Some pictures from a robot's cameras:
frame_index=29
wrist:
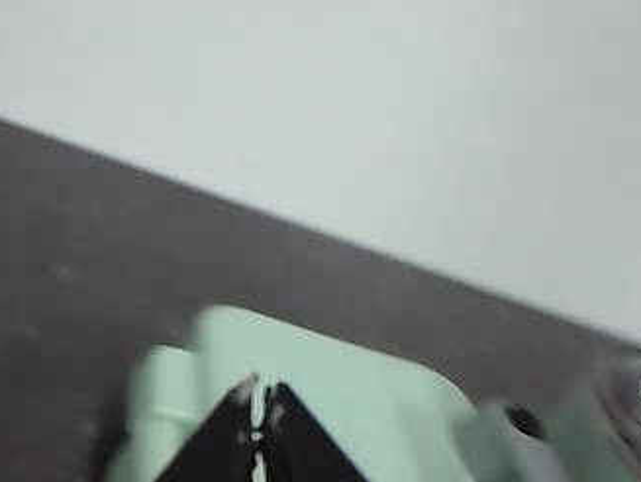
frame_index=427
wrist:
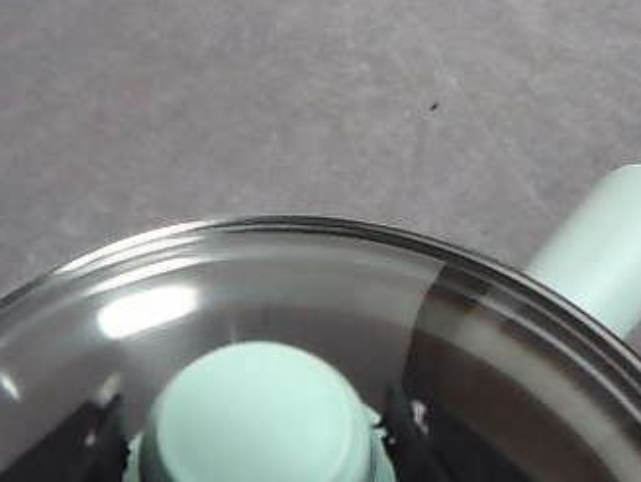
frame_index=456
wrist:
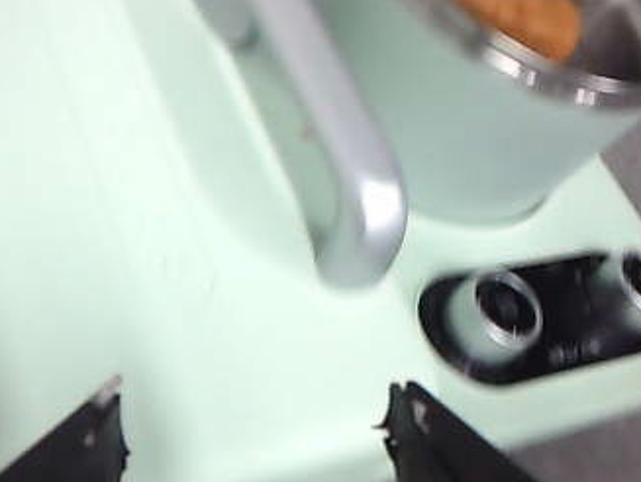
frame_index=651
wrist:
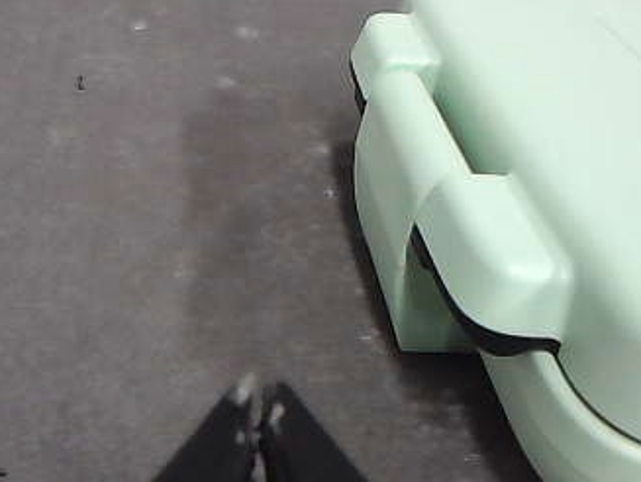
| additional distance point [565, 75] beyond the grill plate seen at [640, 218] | 2.8 inches |
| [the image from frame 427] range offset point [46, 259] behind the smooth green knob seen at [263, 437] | 10.7 inches |
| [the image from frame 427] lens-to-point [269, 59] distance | 19.4 inches |
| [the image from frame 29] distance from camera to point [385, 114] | 30.6 inches |
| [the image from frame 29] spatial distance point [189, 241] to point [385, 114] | 8.5 inches |
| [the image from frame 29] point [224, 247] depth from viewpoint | 27.5 inches |
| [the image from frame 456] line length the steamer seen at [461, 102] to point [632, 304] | 4.8 inches |
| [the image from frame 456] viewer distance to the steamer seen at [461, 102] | 12.9 inches |
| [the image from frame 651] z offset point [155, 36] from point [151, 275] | 6.9 inches |
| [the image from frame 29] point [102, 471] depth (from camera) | 17.5 inches |
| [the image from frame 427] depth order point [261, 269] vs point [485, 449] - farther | point [261, 269] |
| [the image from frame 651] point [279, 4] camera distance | 22.4 inches |
